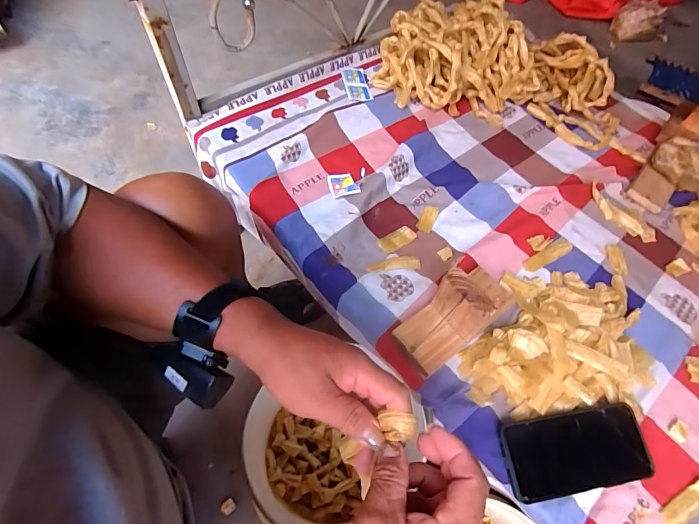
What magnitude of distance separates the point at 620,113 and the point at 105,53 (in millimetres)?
1443

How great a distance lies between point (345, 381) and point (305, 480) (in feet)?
1.409

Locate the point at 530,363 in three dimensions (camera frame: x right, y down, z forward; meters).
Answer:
(0.219, 0.121, 0.455)

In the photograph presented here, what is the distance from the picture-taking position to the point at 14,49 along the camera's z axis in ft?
3.797

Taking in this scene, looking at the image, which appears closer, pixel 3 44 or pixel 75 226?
pixel 75 226

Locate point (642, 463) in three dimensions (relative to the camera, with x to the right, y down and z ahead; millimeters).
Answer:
(326, 223, 414)

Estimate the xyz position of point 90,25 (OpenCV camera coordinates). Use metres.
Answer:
(-0.830, -0.765, 1.282)

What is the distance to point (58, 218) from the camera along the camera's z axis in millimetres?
326

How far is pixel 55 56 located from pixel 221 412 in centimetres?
115.9

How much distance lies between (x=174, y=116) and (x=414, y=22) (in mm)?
738

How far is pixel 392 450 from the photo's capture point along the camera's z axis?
28.3 centimetres

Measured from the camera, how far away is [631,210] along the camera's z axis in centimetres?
61.1

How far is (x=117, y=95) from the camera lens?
3.750ft

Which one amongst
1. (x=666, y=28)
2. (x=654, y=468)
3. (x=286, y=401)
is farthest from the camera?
(x=666, y=28)

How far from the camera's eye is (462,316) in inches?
17.18

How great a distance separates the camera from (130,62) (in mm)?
1222

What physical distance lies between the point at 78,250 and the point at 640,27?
6.736 feet

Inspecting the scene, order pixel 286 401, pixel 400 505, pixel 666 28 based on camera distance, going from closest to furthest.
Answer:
pixel 400 505 → pixel 286 401 → pixel 666 28

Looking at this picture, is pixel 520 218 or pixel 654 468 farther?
pixel 520 218

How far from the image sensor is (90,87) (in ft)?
3.753

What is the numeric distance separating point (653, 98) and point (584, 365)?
3.120ft

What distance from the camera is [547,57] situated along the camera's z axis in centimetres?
74.5
